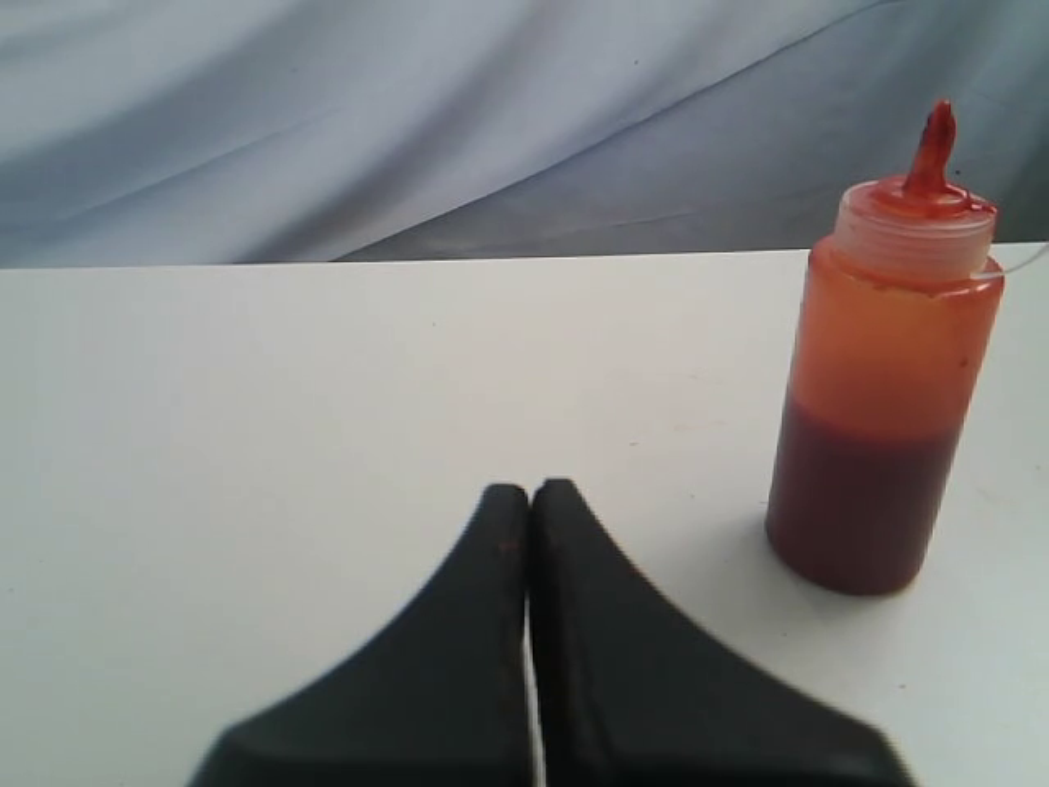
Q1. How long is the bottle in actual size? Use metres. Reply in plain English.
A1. A ruler laid along the bottle would read about 0.206 meters.

